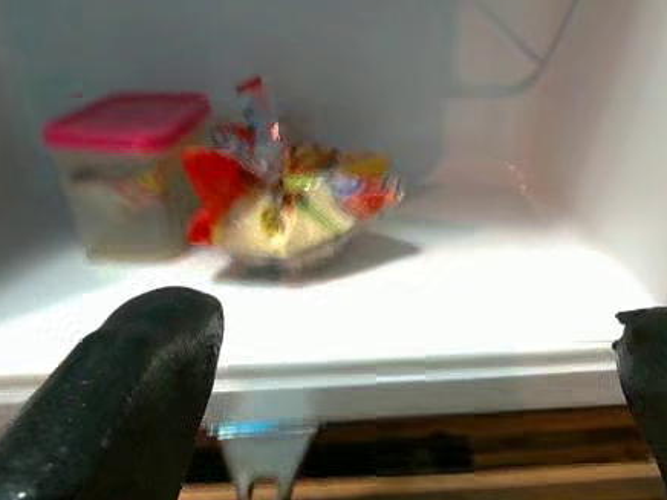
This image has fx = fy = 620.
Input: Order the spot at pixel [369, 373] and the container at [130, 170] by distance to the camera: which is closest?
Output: spot at pixel [369, 373]
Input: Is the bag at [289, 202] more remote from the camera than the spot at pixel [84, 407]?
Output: Yes.
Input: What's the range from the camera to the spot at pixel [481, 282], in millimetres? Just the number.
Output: 302
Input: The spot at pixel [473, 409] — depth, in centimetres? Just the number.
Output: 24.7
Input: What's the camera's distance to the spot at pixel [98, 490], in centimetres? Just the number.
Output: 6.1
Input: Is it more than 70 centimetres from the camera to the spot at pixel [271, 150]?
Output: No.
